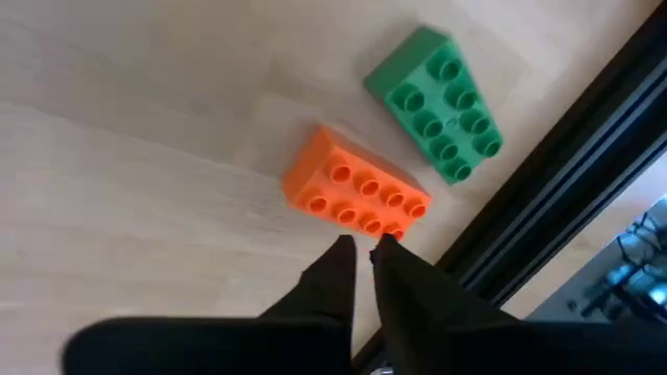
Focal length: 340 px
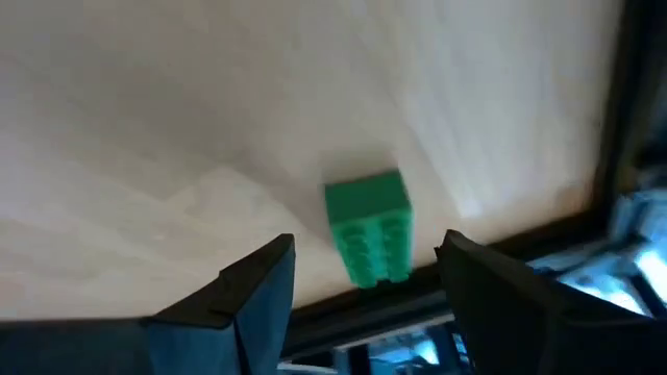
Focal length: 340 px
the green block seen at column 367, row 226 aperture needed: 0.03 m.
